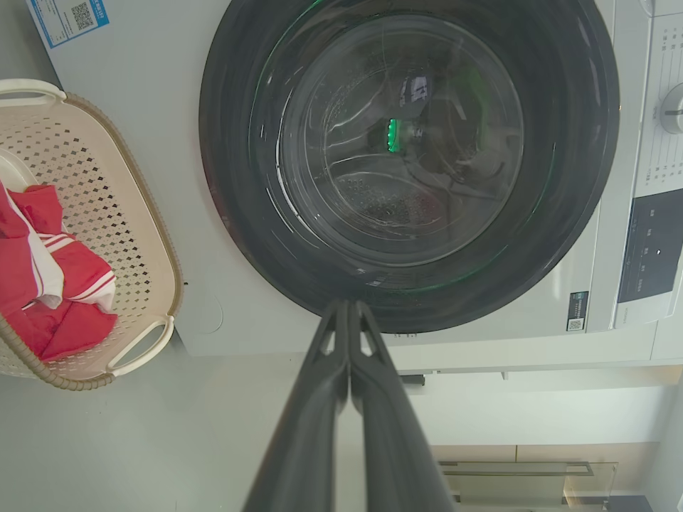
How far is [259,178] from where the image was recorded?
0.430m

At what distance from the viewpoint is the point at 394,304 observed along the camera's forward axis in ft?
1.513

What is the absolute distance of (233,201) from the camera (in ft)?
1.414

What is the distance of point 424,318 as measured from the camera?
17.45 inches

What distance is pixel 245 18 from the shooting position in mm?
362

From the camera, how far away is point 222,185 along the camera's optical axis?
42.5cm

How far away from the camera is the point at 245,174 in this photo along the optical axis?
0.422 metres

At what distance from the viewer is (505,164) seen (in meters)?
0.409

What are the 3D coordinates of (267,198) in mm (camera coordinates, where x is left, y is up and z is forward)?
(92, 72, 438)

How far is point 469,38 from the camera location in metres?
0.377
